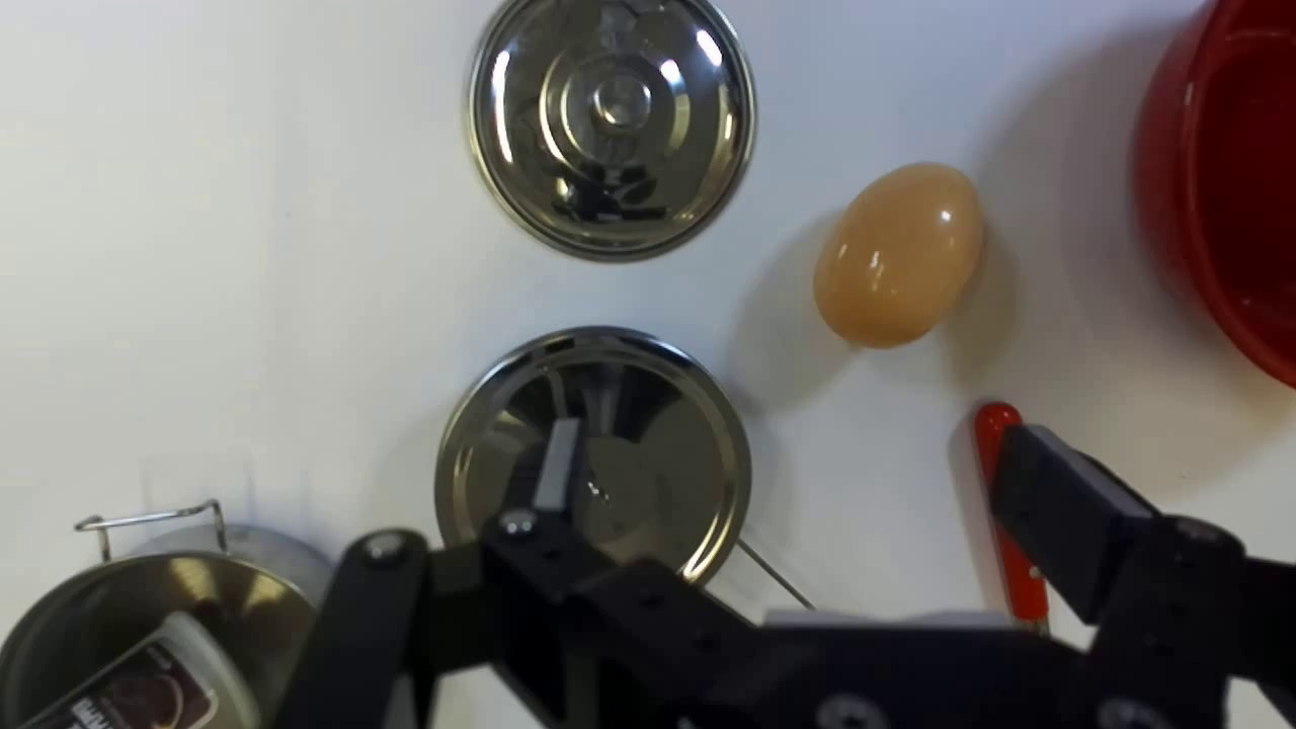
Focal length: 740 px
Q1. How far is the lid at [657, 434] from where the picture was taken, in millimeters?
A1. Depth: 236 millimeters.

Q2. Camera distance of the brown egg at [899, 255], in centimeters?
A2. Roughly 22.1 centimeters from the viewpoint.

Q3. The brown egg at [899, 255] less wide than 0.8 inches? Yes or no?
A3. No

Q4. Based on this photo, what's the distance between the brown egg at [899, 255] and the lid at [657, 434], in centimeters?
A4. Close to 9.2 centimeters.

